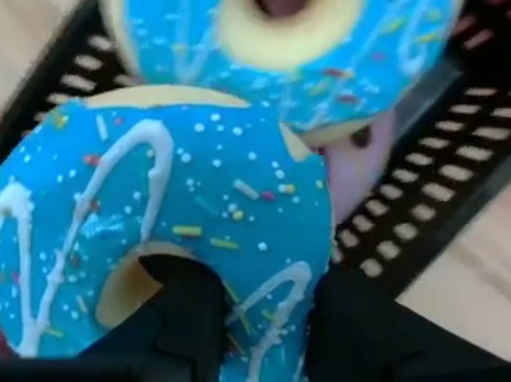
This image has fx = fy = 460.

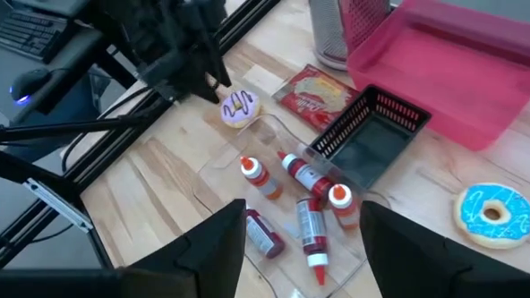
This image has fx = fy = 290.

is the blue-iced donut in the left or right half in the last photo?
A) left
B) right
B)
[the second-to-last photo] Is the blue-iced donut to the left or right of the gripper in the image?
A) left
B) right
A)
